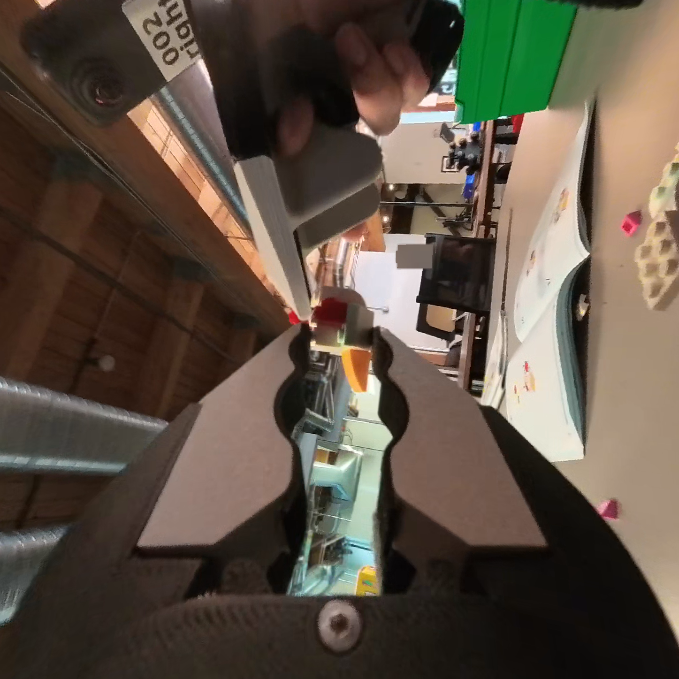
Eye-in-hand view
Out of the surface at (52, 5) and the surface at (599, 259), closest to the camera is the surface at (52, 5).
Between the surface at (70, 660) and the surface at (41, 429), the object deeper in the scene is the surface at (41, 429).
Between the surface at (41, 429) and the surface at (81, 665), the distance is 256 centimetres.
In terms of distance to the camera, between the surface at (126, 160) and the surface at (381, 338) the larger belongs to the surface at (126, 160).
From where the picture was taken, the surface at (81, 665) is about 5 centimetres away.
